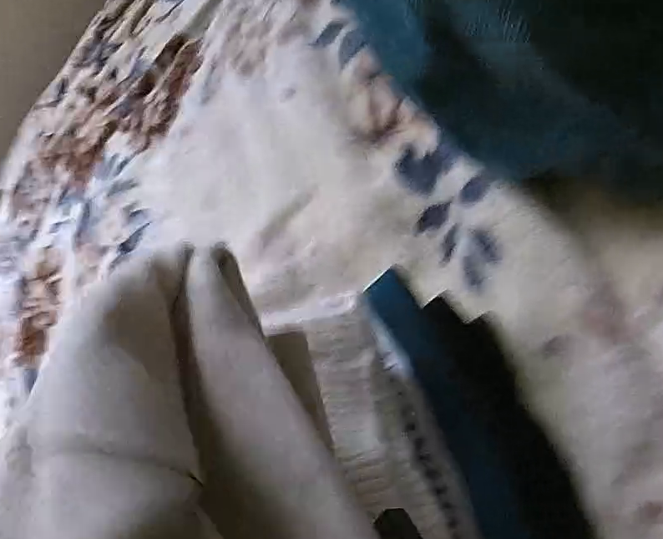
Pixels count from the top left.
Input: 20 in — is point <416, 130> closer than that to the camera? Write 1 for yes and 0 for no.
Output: 1
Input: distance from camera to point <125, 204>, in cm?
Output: roughly 46.5 cm
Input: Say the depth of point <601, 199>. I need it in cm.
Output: roughly 20.6 cm
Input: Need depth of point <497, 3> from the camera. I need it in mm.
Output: roughly 149 mm
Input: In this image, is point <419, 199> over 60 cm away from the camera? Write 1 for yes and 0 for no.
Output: 0
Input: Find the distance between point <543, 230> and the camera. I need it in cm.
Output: roughly 22.0 cm
